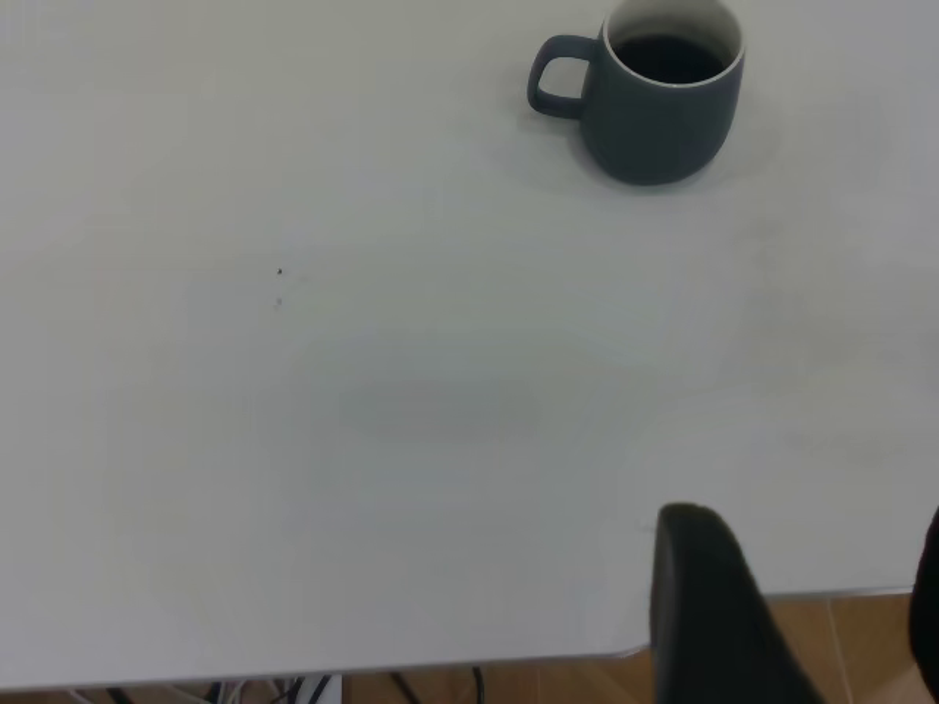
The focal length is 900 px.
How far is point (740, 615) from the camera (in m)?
0.096
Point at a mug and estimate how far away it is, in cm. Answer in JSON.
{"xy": [660, 96], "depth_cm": 49.6}
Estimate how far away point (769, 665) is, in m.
0.087
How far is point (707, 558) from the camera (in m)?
0.108
